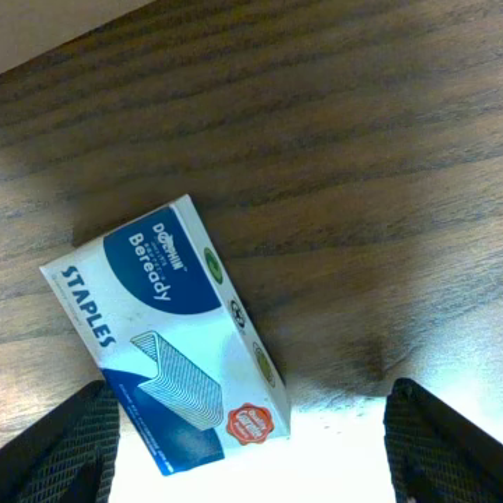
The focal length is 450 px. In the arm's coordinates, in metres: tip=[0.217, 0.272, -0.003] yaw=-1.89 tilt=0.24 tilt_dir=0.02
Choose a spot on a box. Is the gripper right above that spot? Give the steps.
Box: pixel (143, 288)
Going straight down, the gripper lands at: (247, 415)
Gap right in the image: about -0.018 m
Gap up in the image: about 0.030 m
Image right, in the arm's axes = (cos(yaw), sin(yaw)) = (cos(-1.89), sin(-1.89)) = (-0.314, -0.949)
Image up, in the arm's axes = (-sin(yaw), cos(yaw)) = (0.949, -0.314)
Move = gap right * image right + gap up * image up = -0.018 * (-0.314, -0.949) + 0.030 * (0.949, -0.314) = (0.034, 0.008) m
Goal = tip + move = (0.217, 0.272) + (0.034, 0.008) = (0.251, 0.280) m
Distance to move = sqrt(0.034^2 + 0.008^2) = 0.035 m
Lined up (within 0.02 m)? 0.035 >= 0.02, so no
